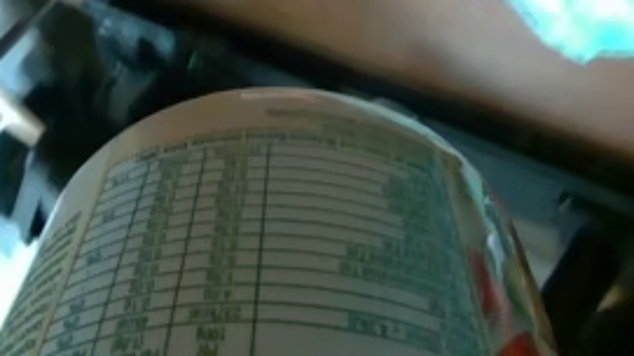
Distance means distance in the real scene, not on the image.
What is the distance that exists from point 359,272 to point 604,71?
0.255 metres

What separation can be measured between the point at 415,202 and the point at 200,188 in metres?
0.024

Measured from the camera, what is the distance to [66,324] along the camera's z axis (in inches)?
2.88

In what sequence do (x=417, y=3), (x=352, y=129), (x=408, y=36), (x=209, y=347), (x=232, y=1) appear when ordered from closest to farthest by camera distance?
(x=209, y=347) → (x=352, y=129) → (x=417, y=3) → (x=408, y=36) → (x=232, y=1)

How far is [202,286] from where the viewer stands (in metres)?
0.071

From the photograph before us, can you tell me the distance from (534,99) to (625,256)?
0.258 ft

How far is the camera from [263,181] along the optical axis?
8.1 centimetres

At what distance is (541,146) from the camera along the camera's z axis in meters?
0.361

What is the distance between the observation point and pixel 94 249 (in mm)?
81

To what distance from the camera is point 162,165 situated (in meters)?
0.087

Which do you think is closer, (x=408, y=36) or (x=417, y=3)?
(x=417, y=3)

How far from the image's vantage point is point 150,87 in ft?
1.656

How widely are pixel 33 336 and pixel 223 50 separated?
1.293 feet

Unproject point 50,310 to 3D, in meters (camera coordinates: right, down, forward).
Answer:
(-0.027, 0.013, 0.076)

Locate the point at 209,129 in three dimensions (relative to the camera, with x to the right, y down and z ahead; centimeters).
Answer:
(-1.3, -0.6, 9.0)

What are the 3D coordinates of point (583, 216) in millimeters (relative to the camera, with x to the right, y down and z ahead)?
(119, 17, 350)

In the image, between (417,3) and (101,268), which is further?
(417,3)

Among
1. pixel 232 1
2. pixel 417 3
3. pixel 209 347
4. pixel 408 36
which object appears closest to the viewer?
pixel 209 347

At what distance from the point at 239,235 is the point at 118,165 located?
0.026 meters

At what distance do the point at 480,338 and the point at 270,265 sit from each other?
22mm

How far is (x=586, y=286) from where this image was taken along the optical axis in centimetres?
34.7

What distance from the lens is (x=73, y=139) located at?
1.473 ft

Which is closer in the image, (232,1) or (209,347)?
(209,347)
